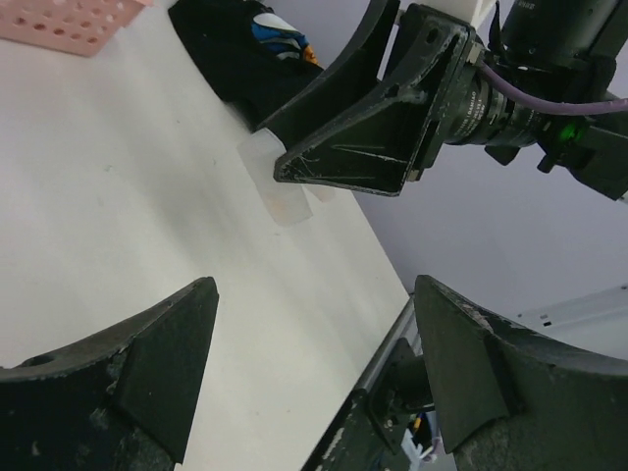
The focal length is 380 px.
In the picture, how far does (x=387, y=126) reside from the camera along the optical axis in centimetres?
22.4

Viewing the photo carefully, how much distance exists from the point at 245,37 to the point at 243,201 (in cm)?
27.0

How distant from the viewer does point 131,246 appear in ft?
0.98

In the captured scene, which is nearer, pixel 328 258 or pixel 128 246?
pixel 128 246

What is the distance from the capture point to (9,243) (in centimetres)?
23.1

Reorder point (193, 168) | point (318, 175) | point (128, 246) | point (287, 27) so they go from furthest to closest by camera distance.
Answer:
point (287, 27) > point (193, 168) > point (128, 246) > point (318, 175)

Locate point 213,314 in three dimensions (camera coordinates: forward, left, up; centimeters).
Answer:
(14.4, 4.0, -3.0)

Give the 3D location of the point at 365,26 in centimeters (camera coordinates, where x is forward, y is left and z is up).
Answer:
(24.5, -2.9, 13.4)

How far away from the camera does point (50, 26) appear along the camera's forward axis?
11.85 inches

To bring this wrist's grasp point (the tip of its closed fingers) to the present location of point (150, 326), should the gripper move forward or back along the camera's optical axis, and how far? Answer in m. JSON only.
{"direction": "back", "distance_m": 0.054}

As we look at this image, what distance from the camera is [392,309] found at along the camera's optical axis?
2.158ft

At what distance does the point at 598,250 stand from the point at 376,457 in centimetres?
54.5

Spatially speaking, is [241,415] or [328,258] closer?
[241,415]

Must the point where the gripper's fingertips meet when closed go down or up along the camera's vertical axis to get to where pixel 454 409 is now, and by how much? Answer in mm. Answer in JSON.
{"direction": "down", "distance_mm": 29}

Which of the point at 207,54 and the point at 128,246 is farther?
the point at 207,54

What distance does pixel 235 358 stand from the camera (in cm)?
33.2

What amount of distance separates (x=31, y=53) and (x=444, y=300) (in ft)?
1.22

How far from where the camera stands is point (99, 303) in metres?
0.26

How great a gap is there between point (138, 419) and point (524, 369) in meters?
0.08

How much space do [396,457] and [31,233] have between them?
17.21 inches

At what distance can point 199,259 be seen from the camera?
35.2 cm

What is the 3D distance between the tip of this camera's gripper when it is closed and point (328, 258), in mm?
407

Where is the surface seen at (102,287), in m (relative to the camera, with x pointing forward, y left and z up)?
(0.266, 0.152, -0.037)

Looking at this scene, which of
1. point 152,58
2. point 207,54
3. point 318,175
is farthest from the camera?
point 207,54

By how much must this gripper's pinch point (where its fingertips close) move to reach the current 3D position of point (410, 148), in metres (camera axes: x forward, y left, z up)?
(0.079, -0.057, 0.071)

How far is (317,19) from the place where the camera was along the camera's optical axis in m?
0.79

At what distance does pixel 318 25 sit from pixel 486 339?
0.85m
